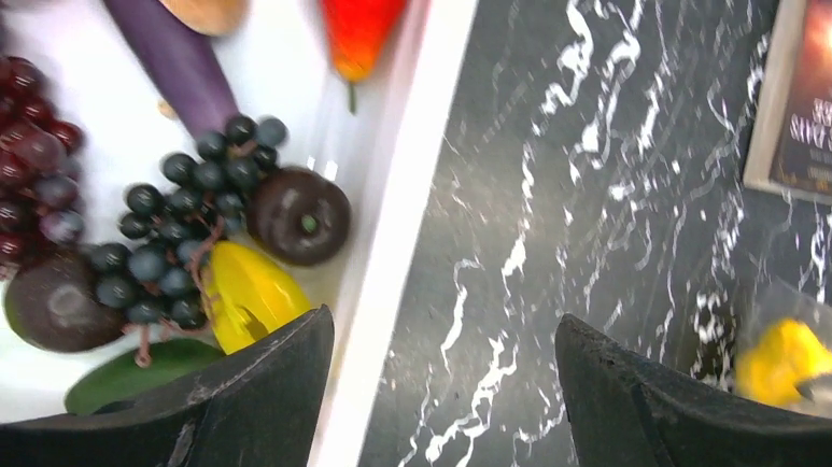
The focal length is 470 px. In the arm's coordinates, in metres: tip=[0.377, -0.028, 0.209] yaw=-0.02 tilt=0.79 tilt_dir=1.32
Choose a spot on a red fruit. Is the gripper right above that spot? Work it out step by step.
Red fruit: pixel (68, 133)
Spot straight below the gripper: (388, 259)
Offset right in the picture ≈ -0.190 m
Offset up in the picture ≈ 0.082 m
Picture right, in the arm's axes = (cos(yaw), sin(yaw)) = (cos(-0.02), sin(-0.02)) = (1.000, -0.020)
Picture up, in the arm's axes = (-sin(yaw), cos(yaw)) = (0.020, 1.000)
Move = offset right × picture right + offset up × picture up = -0.190 × (1.000, -0.020) + 0.082 × (0.020, 1.000) = (-0.188, 0.086) m
New position = tip + move = (0.377, -0.028) + (-0.188, 0.086) = (0.189, 0.058) m
Length of the move = √((-0.188)² + 0.086²) = 0.207 m
Lined up (within 0.02 m)? 0.207 ≥ 0.02, so no
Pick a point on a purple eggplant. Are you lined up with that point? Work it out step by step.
Purple eggplant: pixel (172, 48)
Spot straight below the gripper: (388, 259)
Offset right in the picture ≈ -0.122 m
Offset up in the picture ≈ 0.127 m
Picture right, in the arm's axes = (cos(yaw), sin(yaw)) = (cos(-0.02), sin(-0.02)) = (1.000, -0.020)
Picture up, in the arm's axes = (-sin(yaw), cos(yaw)) = (0.020, 1.000)
Move = offset right × picture right + offset up × picture up = -0.122 × (1.000, -0.020) + 0.127 × (0.020, 1.000) = (-0.119, 0.129) m
New position = tip + move = (0.377, -0.028) + (-0.119, 0.129) = (0.258, 0.101) m
Length of the move = √((-0.119)² + 0.129²) = 0.176 m
Lined up (within 0.02 m)? 0.176 ≥ 0.02, so no
